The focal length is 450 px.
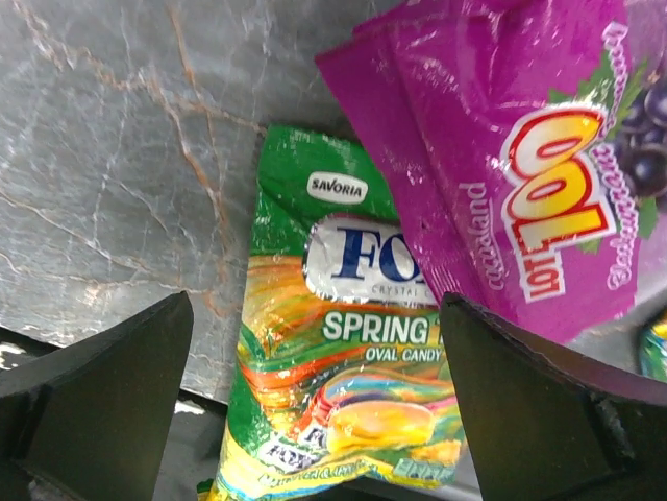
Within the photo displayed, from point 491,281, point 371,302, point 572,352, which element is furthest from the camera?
point 371,302

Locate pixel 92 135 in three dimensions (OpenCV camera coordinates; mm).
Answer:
(-74, -35, 135)

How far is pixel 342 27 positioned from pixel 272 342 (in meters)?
0.11

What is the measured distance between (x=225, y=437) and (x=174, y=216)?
0.314 ft

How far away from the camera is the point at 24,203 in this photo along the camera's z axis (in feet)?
0.45

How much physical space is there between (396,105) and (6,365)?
0.520ft

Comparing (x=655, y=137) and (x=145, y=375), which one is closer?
(x=145, y=375)

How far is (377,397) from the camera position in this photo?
18.3cm

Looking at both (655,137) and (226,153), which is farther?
(226,153)

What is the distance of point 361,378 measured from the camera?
7.05 inches

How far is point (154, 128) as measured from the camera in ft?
0.46

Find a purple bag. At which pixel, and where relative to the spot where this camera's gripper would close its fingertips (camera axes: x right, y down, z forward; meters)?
(526, 177), offset (0.060, -0.037, -0.023)

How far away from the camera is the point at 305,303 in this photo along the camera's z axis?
0.17 metres

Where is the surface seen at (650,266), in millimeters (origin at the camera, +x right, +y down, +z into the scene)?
(107, 6, 155)

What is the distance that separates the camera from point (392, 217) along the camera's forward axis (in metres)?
0.18

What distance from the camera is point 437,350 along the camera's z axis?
7.48 inches

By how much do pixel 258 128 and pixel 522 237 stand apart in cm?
9.2

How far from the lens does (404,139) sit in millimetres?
128
